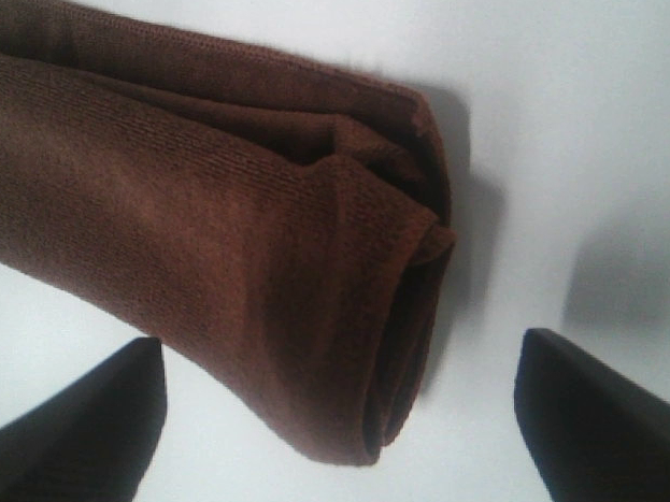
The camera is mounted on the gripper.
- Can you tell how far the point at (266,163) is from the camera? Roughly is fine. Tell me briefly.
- 141 mm, roughly.
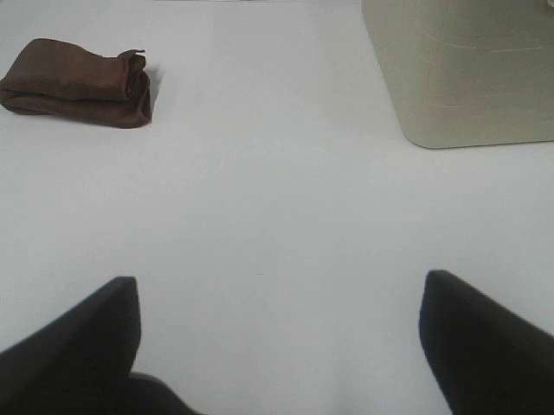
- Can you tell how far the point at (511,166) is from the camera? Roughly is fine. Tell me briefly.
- 445 mm, roughly.
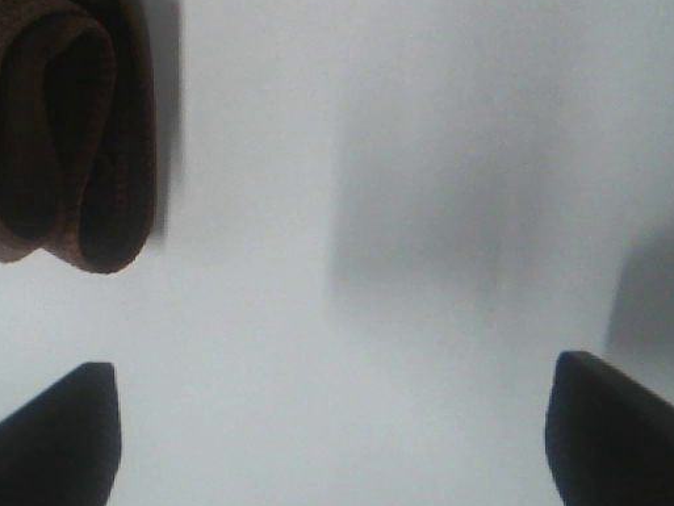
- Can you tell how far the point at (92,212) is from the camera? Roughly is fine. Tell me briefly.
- 174 mm, roughly.
